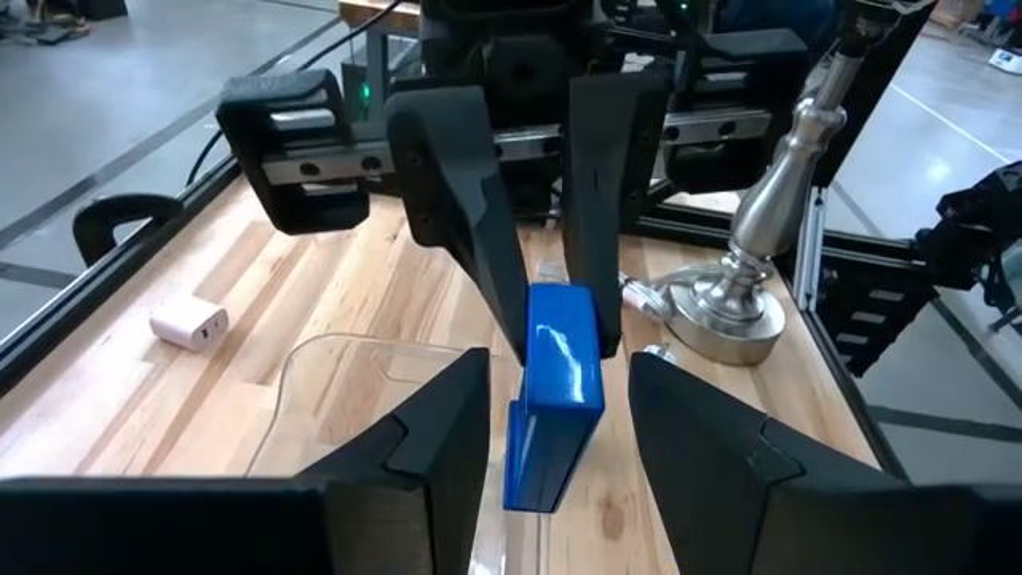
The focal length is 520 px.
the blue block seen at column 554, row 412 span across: 17 mm.
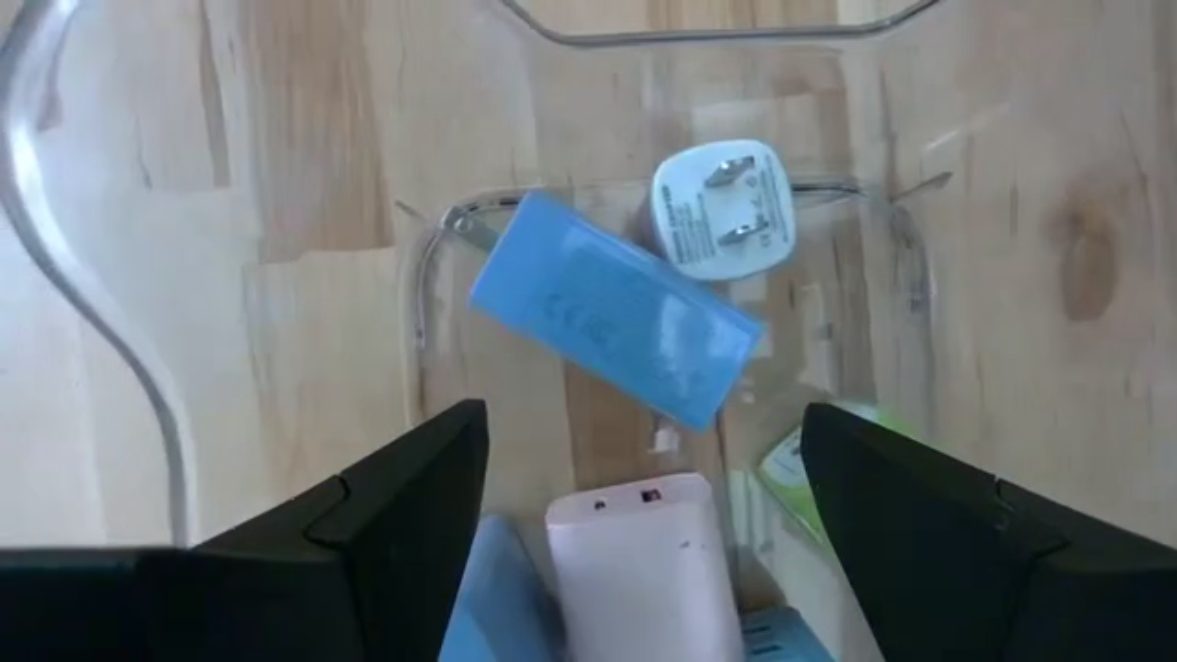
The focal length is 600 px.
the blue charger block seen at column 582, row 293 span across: 26 mm.
